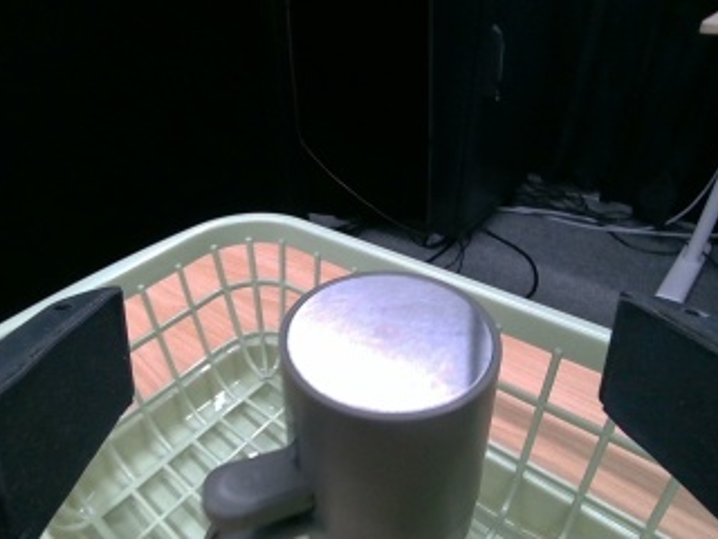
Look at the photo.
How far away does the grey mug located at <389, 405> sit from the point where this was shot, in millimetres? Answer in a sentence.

Seen from the camera, the grey mug located at <389, 405> lies at a depth of 107 millimetres.

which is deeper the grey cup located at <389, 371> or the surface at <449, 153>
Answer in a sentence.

Comparing how far the grey cup located at <389, 371> and the surface at <449, 153> are from the camera, the farther is the surface at <449, 153>.

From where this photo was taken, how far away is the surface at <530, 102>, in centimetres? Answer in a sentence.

From where the picture was taken, the surface at <530, 102> is about 171.2 centimetres away.

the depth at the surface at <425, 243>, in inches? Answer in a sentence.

Along the camera's viewing axis, the surface at <425, 243> is 65.3 inches out.

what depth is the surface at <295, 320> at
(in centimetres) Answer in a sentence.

The estimated depth of the surface at <295, 320> from the camera is 13.0 centimetres.

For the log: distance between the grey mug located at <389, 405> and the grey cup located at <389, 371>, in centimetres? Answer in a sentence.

The segment joining the grey mug located at <389, 405> and the grey cup located at <389, 371> has a length of 1.0 centimetres.

